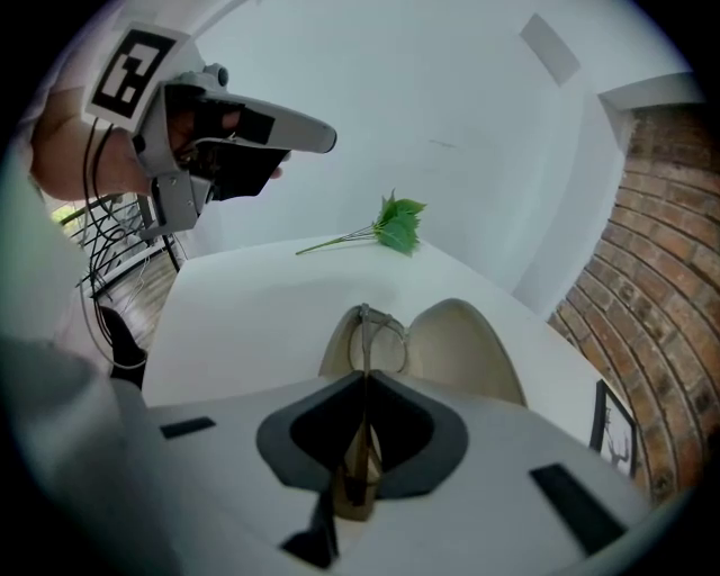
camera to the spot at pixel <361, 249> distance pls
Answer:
38.1 centimetres
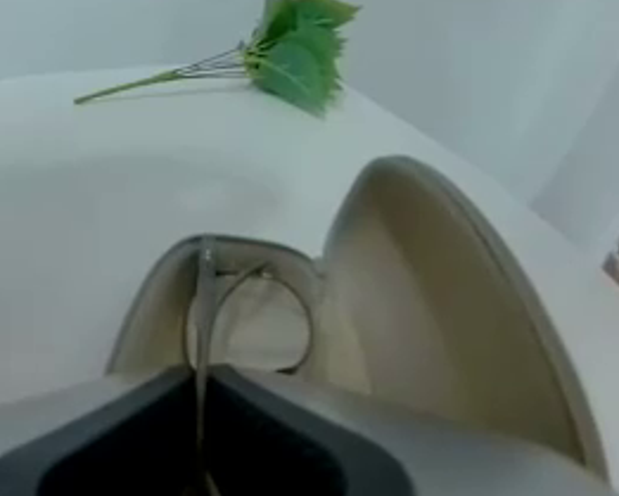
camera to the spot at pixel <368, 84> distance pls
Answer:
61.7 centimetres
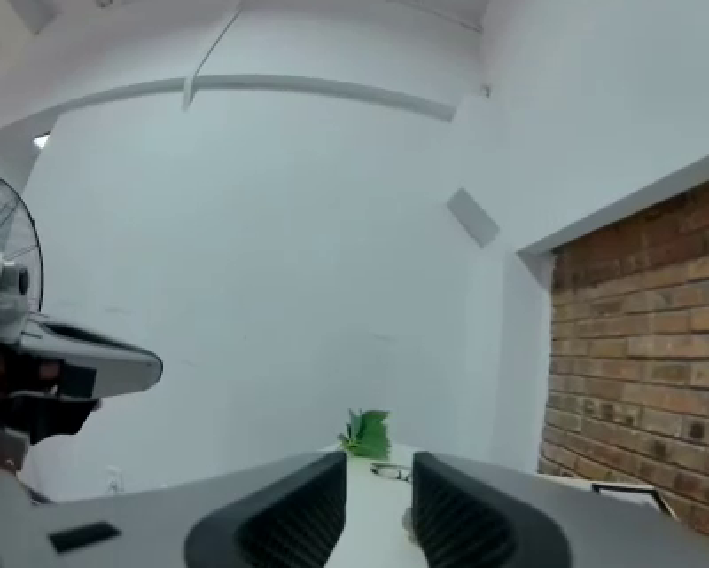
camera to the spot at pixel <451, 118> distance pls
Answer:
117.1 centimetres
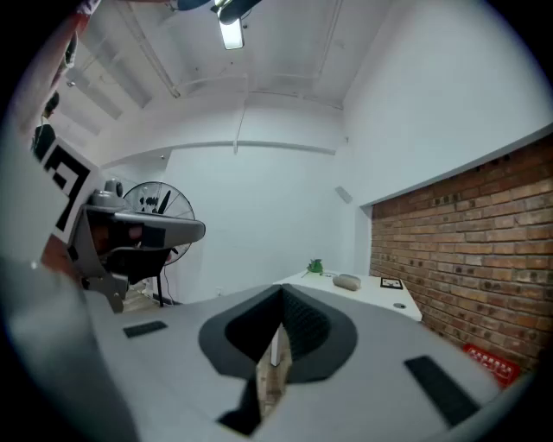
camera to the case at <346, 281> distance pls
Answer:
69.9 centimetres
